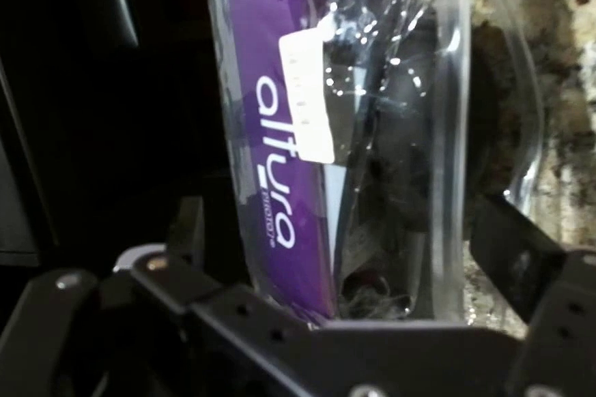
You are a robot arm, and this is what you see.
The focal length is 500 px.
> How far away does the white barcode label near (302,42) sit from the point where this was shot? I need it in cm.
~19.2 centimeters.
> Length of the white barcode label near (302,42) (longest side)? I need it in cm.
~5.1 centimeters.
